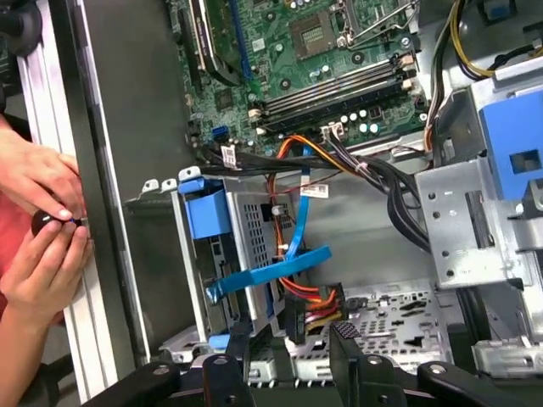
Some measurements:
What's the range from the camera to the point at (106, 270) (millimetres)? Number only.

237

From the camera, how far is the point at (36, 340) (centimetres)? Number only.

50.9

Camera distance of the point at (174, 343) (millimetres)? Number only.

251

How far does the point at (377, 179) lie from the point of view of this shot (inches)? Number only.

10.3

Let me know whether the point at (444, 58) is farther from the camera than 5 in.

Yes

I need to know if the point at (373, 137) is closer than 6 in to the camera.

No

